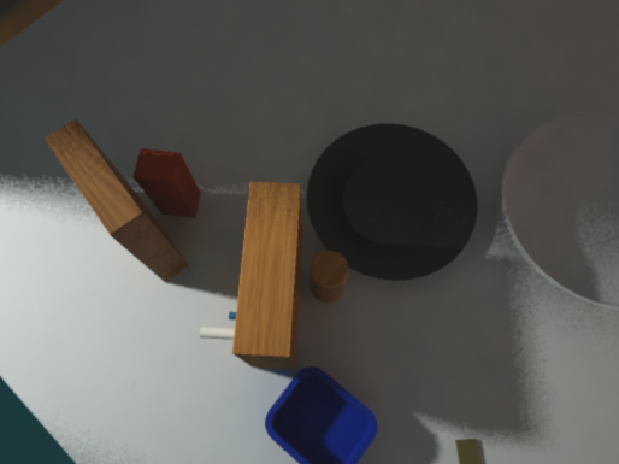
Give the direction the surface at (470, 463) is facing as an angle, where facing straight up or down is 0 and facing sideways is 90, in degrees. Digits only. 0
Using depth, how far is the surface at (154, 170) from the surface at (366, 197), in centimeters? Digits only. 21.2
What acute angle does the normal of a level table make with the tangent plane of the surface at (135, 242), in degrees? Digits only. 0
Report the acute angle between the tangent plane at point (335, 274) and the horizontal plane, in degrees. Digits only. 0
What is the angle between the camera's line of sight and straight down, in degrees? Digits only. 19
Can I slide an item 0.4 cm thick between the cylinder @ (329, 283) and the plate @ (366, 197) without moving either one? yep
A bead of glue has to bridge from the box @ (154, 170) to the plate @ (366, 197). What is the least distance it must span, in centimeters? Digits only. 11.1
